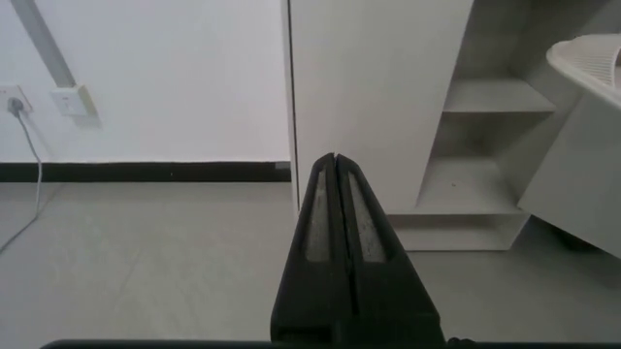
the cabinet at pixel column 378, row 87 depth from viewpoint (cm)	53.5
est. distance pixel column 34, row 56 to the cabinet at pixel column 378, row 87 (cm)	86.8
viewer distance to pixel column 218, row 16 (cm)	73.5
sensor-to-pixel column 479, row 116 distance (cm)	84.9
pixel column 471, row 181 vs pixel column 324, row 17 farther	pixel column 471, row 181
